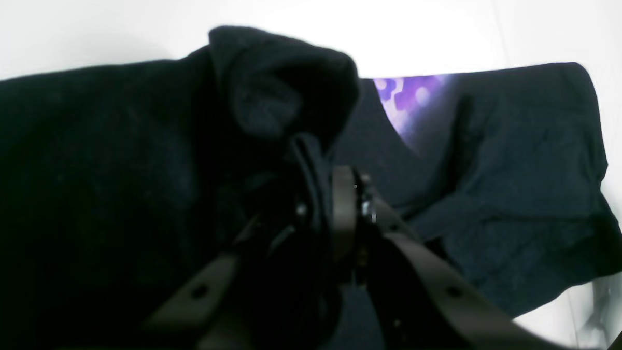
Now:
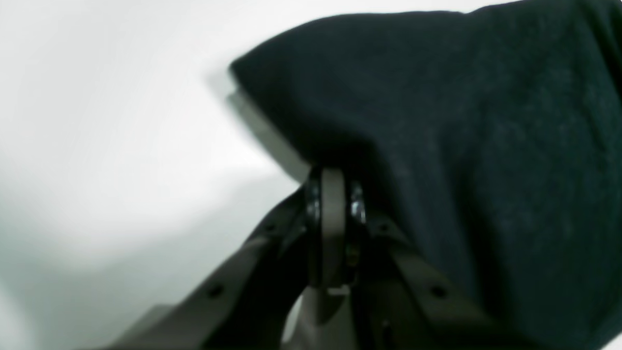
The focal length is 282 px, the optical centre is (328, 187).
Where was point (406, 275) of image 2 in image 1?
on the gripper
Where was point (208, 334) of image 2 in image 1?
on the gripper
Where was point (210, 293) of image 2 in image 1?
on the gripper
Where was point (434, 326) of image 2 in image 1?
on the gripper
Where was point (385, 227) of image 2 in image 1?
on the gripper
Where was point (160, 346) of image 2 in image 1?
on the gripper
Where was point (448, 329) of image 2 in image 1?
on the gripper
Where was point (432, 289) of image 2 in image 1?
on the gripper
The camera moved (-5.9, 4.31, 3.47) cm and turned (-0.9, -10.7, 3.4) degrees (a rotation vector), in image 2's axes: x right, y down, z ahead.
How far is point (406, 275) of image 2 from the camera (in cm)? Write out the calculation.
Same point in image 1: it moves with the camera, so can't triangulate
Depth: about 6.8 cm
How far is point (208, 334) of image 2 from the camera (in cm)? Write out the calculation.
Same point in image 1: it moves with the camera, so can't triangulate
Depth: about 5.2 cm
